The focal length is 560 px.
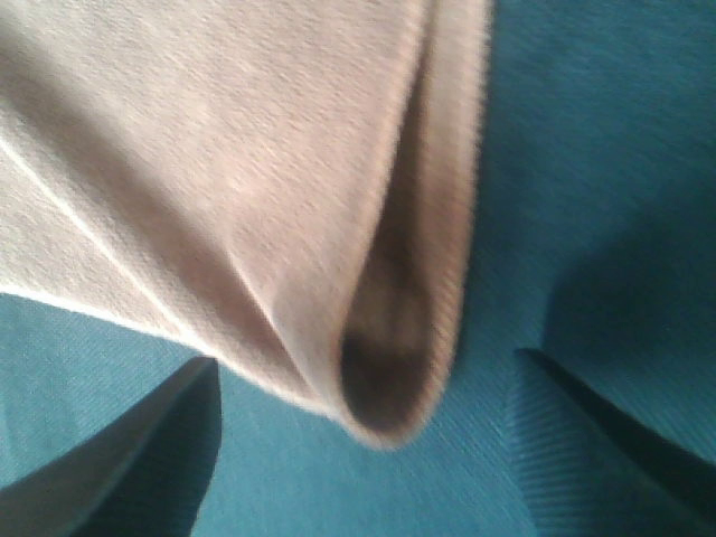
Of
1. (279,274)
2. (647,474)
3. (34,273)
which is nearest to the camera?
(647,474)

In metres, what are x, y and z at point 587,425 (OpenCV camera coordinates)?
(0.035, 0.027, 0.086)

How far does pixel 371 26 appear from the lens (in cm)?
13.2

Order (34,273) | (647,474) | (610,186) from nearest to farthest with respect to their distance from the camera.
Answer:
(647,474), (610,186), (34,273)

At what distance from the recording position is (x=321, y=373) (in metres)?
0.155

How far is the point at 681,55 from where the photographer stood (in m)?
0.109

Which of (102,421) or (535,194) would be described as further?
(102,421)

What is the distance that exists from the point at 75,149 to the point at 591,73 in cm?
14.7

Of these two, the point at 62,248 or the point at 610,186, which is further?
the point at 62,248

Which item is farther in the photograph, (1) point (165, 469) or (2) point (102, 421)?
(2) point (102, 421)

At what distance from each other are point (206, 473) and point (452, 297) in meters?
0.069

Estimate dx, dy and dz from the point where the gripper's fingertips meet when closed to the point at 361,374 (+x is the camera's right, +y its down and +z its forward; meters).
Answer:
(0.001, 0.003, 0.034)

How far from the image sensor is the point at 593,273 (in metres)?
0.126

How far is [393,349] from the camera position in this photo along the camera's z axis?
0.491 ft

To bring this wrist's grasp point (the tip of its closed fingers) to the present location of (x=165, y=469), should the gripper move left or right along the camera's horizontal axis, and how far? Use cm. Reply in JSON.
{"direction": "left", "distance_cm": 3.1}

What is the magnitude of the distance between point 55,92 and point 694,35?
0.173 metres

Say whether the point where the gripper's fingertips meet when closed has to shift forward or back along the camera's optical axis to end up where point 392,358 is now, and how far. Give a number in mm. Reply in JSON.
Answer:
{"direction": "forward", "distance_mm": 30}

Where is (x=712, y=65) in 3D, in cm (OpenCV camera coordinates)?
(6.7, -3.5, 10.7)

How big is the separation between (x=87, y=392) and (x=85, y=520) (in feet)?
0.557

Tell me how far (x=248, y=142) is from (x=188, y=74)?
2.6 cm

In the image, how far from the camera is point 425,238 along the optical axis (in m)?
0.139

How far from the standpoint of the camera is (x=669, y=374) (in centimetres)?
12.5

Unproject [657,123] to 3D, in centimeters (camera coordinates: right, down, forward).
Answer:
(6.0, -2.5, 11.3)

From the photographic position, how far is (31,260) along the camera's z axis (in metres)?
0.203

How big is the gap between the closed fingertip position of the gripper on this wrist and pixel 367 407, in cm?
3.5

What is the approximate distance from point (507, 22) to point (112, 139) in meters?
0.120

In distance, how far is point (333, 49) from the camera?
13.7 cm
